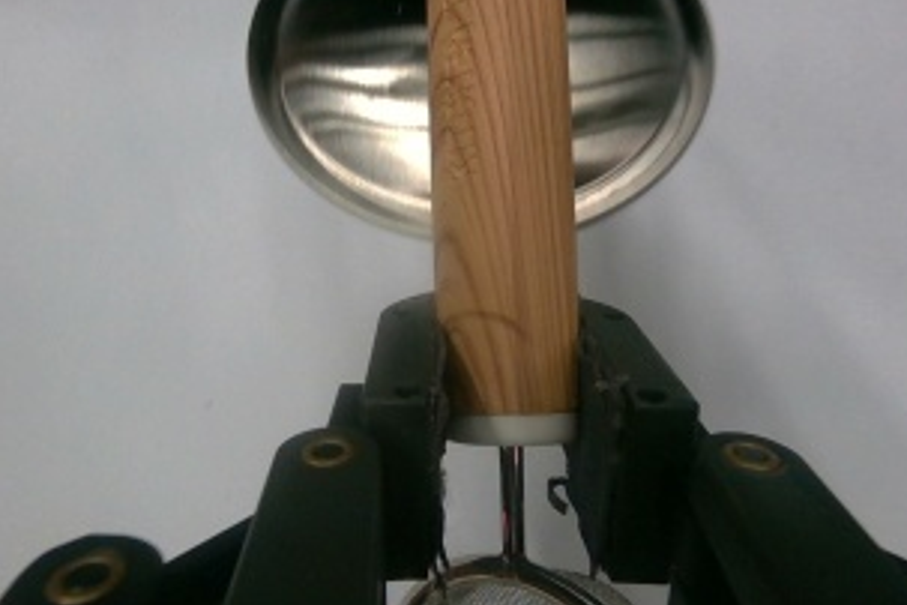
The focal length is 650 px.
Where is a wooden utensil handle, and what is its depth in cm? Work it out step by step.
Pixel: (495, 1)
Opposite edges: (435, 206), (573, 202)
Size in the image = √((573 - 435)² + (206 - 202)²) = 138 px
Real size ≈ 2.1 cm
Depth = focal length × real size / size in the image = 650 × 2.1 / 138 = 9.9 cm
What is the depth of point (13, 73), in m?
0.210
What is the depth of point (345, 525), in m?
0.060
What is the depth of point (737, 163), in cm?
19.2
